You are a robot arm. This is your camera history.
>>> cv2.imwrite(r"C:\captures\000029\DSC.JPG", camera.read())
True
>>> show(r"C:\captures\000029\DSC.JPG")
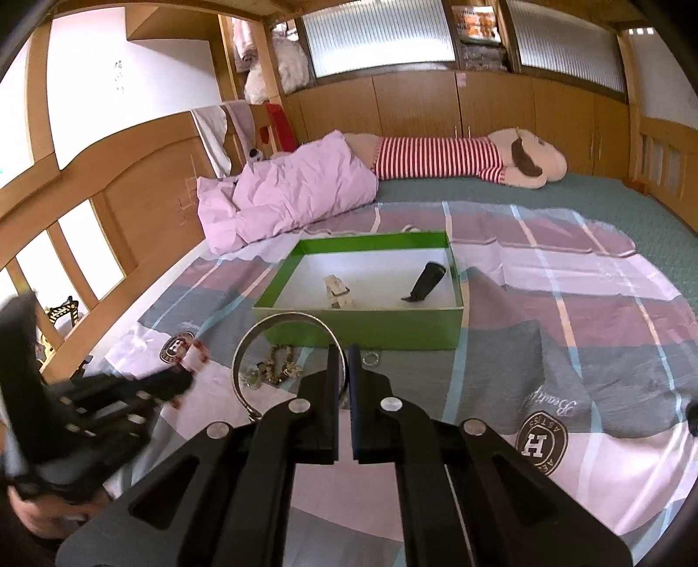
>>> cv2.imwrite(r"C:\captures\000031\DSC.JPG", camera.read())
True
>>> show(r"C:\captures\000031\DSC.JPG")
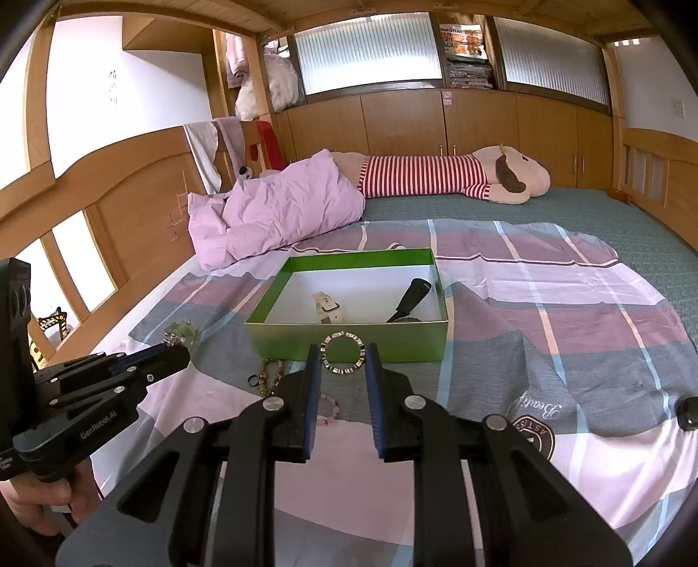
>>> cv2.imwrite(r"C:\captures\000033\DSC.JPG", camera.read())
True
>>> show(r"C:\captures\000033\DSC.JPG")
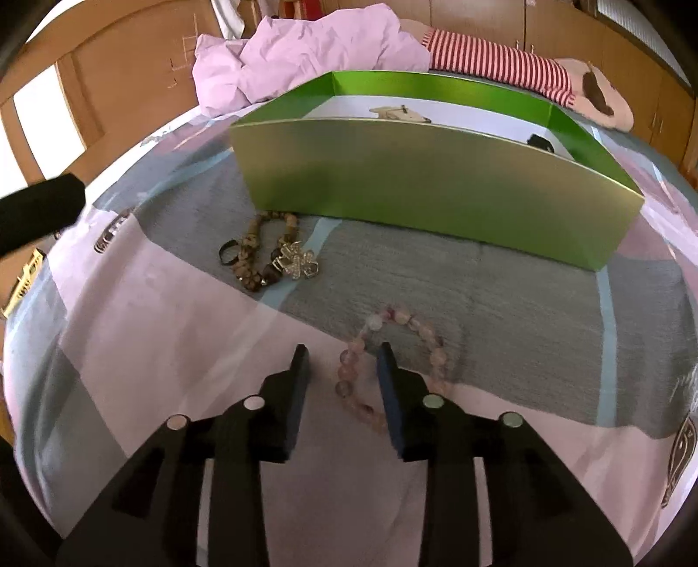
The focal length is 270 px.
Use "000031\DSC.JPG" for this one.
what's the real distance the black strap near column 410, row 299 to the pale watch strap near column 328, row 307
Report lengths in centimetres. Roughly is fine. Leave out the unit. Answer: 14
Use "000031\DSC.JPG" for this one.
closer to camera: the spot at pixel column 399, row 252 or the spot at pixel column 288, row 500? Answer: spot at pixel column 288, row 500
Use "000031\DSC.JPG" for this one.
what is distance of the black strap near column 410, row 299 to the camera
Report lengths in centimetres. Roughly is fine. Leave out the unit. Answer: 44
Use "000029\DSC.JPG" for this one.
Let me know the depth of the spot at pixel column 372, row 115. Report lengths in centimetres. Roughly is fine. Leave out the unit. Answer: 108
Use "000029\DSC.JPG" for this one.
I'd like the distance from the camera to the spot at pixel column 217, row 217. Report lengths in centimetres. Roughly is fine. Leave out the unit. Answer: 69
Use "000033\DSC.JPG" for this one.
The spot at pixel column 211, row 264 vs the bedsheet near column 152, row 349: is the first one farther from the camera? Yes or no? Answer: Yes
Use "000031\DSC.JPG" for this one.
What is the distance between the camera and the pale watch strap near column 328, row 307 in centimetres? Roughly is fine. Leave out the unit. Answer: 39
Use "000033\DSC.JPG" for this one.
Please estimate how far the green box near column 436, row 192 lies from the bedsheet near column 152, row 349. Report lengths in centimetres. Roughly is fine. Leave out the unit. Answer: 19
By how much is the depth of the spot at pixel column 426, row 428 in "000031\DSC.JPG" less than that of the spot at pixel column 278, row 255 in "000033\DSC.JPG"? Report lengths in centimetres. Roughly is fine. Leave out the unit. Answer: 10
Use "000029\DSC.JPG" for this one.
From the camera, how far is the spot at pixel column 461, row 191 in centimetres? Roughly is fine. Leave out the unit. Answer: 78
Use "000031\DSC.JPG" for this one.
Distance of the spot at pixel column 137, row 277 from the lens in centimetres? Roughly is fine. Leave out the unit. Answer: 57
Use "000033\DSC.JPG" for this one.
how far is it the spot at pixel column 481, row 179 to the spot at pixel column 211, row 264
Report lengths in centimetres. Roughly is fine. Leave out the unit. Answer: 18
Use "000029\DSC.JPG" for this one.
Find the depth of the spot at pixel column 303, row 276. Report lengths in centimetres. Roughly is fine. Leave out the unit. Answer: 49
